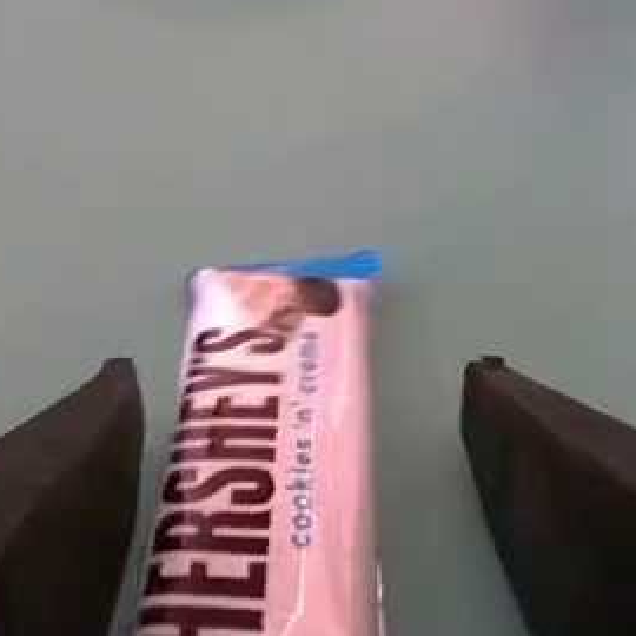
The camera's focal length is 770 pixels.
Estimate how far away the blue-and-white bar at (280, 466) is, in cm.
9.9
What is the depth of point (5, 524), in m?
0.063
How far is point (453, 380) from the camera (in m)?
0.118
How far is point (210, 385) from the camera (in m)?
0.106
